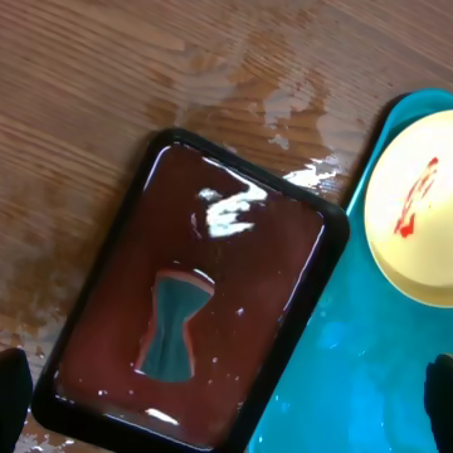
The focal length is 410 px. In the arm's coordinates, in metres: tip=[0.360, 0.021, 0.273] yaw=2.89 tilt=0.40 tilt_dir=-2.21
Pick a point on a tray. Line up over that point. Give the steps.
Tray: at (346, 404)
Where the gripper would land: (179, 239)
Error right in the image ≈ 0.167 m
Error up in the image ≈ -0.169 m
Image right, in the arm's axes = (cos(yaw), sin(yaw)) = (cos(2.89), sin(2.89)) = (-0.969, 0.249)
Image up, in the arm's axes = (-sin(yaw), cos(yaw)) = (-0.249, -0.969)
Move = error right · image right + error up · image up = 0.167 · (-0.969, 0.249) + (-0.169) · (-0.249, -0.969) = (-0.120, 0.205) m
Target = tip + move = (0.360, 0.021) + (-0.120, 0.205) = (0.240, 0.226) m
Distance to move = √((-0.120)² + 0.205²) = 0.238 m
Lined up to begin with (within 0.02 m)? 0.238 ≥ 0.02, so no
